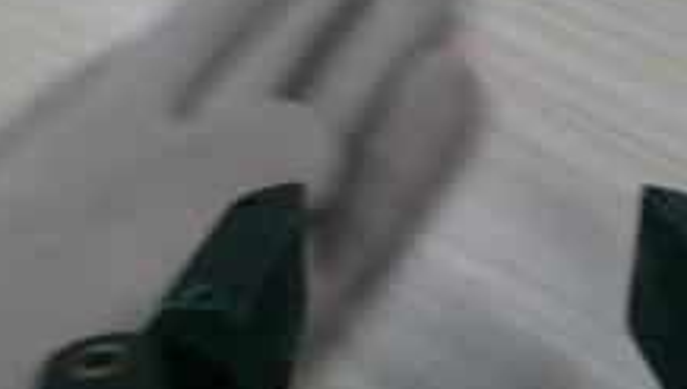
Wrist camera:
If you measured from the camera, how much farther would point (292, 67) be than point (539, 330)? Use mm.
21 mm
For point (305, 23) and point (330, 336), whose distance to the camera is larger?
Point (305, 23)
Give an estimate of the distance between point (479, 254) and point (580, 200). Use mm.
25 mm
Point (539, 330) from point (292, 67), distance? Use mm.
76 mm
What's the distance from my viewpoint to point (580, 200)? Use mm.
142 mm
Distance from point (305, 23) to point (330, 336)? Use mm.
70 mm
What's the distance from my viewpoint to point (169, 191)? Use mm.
124 mm
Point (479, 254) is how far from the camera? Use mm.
138 mm
